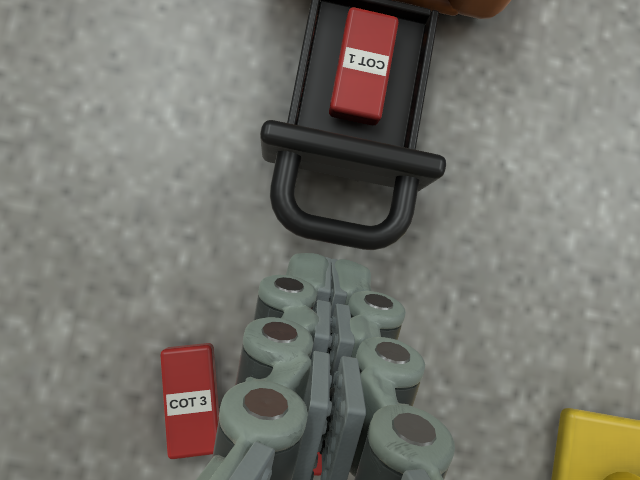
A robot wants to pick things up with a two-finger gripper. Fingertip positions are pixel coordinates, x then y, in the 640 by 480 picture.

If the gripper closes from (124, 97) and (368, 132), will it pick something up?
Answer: No

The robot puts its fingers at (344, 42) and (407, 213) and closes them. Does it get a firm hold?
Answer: No

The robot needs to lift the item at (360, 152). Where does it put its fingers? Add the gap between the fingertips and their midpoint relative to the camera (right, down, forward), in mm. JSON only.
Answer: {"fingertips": [[321, 279], [349, 128]], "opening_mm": 57, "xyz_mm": [6, -13, 190]}

